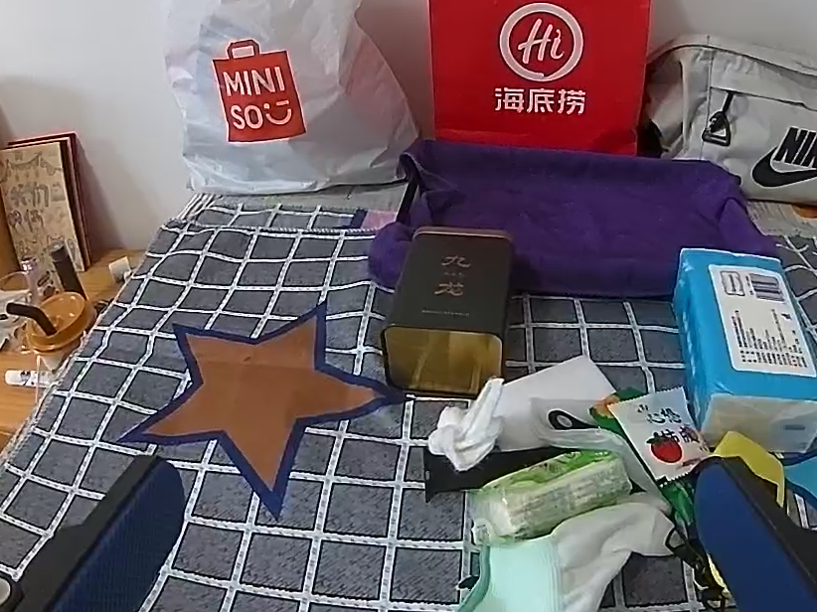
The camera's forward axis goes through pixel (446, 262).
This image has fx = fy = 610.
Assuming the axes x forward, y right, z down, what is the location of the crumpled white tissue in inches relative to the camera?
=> 13.1, 0.8, 3.1
